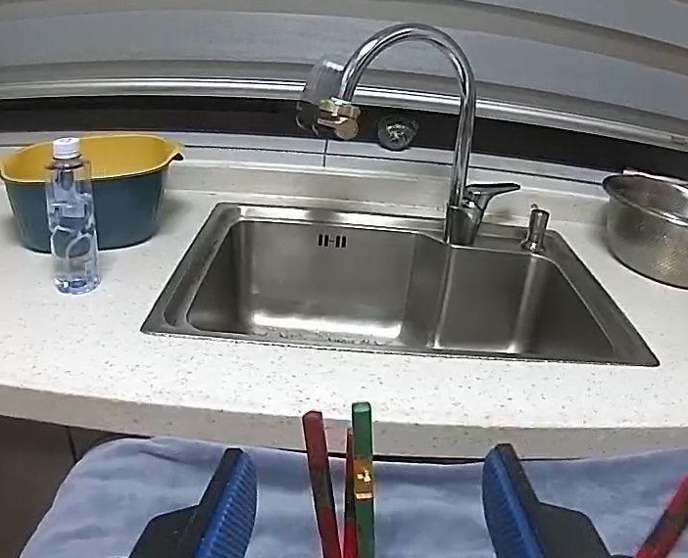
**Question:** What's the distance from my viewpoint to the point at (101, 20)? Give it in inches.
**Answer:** 36.8 inches

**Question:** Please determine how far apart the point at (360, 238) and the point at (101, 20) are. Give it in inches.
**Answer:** 23.7 inches

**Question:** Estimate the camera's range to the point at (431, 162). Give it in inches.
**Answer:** 41.5 inches

